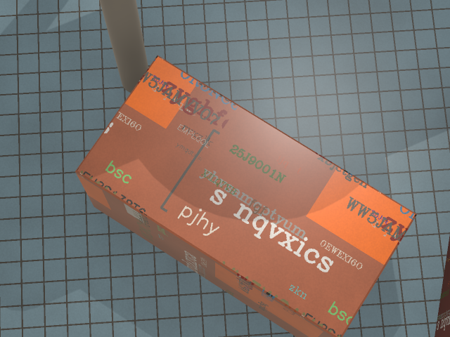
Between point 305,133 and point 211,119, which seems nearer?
point 211,119

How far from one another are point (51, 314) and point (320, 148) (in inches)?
6.18

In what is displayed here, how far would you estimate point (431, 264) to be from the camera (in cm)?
49.8

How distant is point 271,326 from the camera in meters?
0.49

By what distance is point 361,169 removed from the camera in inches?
20.07

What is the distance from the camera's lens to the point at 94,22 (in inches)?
20.82

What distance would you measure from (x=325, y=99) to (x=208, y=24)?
0.239 ft

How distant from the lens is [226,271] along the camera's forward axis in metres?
0.43

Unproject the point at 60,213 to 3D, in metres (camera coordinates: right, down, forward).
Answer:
(-0.082, 0.022, 0.503)

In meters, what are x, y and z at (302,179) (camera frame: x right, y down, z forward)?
(0.033, 0.005, 0.434)

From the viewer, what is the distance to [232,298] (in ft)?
1.62

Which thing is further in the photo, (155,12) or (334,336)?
(155,12)

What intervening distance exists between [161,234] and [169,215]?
0.02 m

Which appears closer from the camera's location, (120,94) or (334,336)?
(334,336)

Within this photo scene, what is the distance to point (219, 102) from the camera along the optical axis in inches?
17.43

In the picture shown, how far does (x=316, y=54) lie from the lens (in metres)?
0.53

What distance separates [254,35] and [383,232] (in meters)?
0.15
